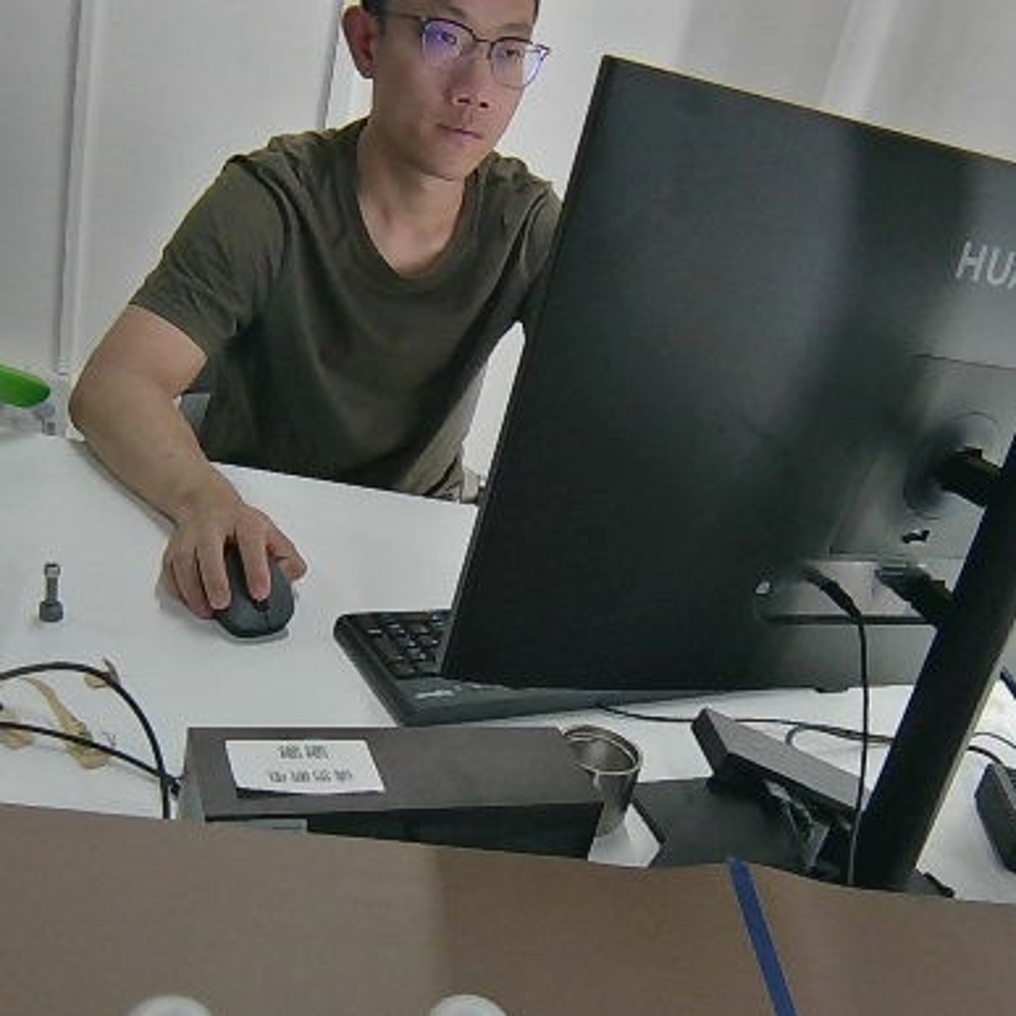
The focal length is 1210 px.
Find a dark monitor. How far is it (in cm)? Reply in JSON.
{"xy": [804, 303], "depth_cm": 59.0}
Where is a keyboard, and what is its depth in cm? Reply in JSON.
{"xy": [392, 644], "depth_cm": 91.2}
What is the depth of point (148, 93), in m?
2.102
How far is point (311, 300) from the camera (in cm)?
131.1
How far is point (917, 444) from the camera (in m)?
0.666
